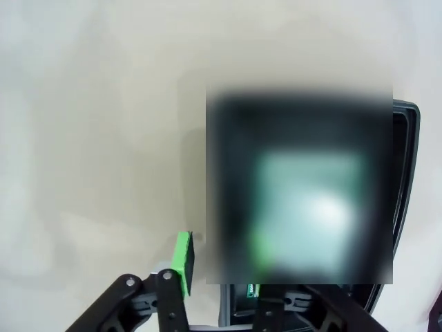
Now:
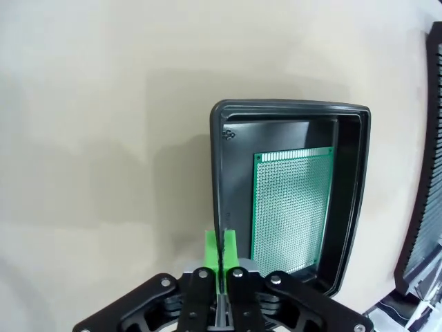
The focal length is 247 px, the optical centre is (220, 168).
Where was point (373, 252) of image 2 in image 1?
[404, 284]
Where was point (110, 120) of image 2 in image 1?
[75, 86]
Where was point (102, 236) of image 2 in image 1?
[66, 198]
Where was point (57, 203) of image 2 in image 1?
[33, 161]
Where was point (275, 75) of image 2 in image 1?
[253, 35]
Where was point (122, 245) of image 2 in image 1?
[83, 210]
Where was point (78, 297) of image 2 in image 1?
[48, 255]
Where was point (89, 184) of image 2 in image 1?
[57, 145]
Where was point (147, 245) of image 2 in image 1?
[105, 216]
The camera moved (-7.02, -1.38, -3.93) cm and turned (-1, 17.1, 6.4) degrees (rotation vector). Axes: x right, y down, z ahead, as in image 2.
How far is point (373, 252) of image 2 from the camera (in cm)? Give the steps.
In image 1: (404, 284)
Lens distortion: too large to triangulate
Estimated depth ≈ 30.2 cm
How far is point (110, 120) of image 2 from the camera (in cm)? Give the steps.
In image 1: (75, 86)
Lens distortion: too large to triangulate
Estimated depth ≈ 14.2 cm
